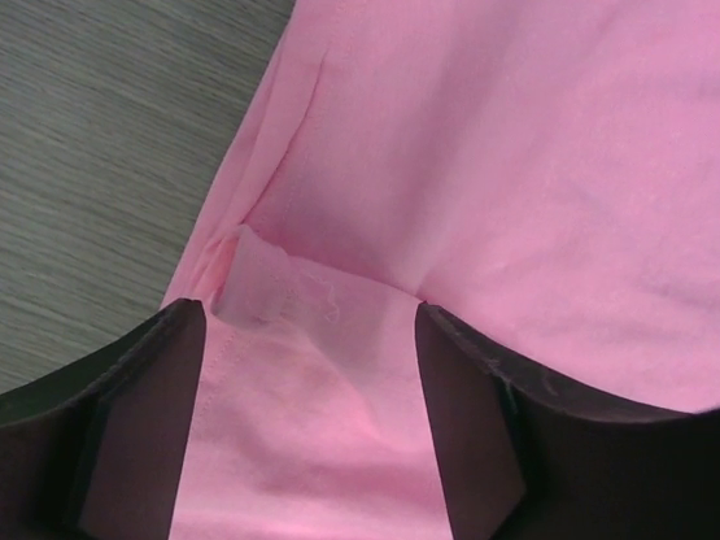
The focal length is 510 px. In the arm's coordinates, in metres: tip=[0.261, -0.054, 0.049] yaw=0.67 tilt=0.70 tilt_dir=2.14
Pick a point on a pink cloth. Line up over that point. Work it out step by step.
Pink cloth: at (488, 131)
Going straight down, the gripper lands at: (302, 290)
Gap right in the picture: about 0.065 m
Gap up in the picture: about 0.055 m
Picture right, in the arm's axes = (cos(yaw), sin(yaw)) = (cos(0.67), sin(0.67)) = (0.784, 0.621)
Picture up, in the arm's axes = (-sin(yaw), cos(yaw)) = (-0.621, 0.784)
Move = gap right * picture right + gap up * picture up = 0.065 * (0.784, 0.621) + 0.055 * (-0.621, 0.784) = (0.017, 0.083) m
New position = tip + move = (0.261, -0.054) + (0.017, 0.083) = (0.278, 0.029) m
Distance to move = sqrt(0.017^2 + 0.083^2) = 0.085 m
Lined up before moving (within 0.02 m)? 0.085 >= 0.02, so no
